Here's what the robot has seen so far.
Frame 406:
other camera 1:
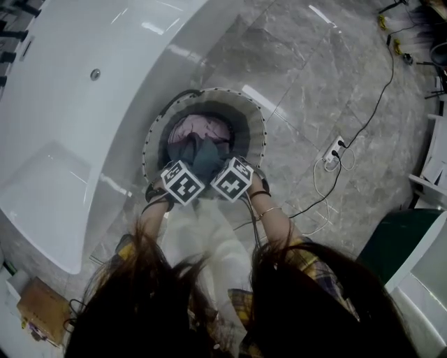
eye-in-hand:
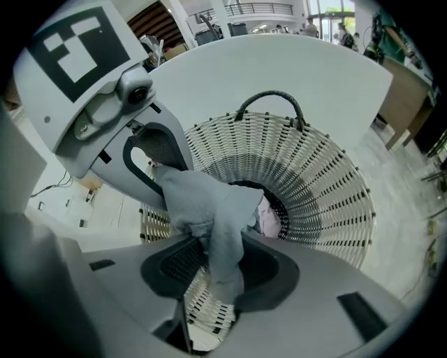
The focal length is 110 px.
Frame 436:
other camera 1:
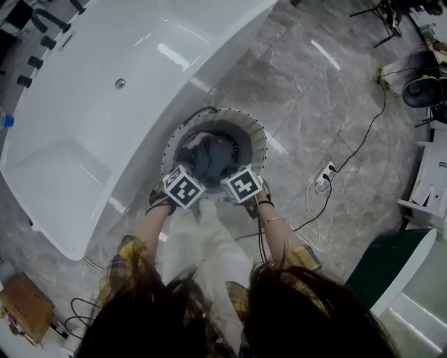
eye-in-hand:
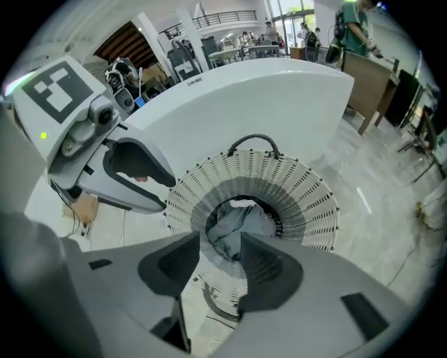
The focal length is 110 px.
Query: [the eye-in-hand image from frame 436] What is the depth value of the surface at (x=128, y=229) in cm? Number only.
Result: 79.5
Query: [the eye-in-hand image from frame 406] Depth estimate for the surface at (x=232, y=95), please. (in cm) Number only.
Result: 66.7
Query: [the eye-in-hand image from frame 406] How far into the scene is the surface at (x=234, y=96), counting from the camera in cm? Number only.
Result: 66.7
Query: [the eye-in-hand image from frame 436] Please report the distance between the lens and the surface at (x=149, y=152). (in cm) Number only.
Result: 12.6
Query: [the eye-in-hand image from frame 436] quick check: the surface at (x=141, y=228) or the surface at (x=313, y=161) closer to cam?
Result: surface at (x=313, y=161)
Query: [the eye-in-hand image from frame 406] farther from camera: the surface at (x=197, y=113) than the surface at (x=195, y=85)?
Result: Yes.
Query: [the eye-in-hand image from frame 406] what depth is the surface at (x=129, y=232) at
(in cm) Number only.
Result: 69.4
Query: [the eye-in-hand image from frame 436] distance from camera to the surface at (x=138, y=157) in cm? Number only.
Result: 12.8
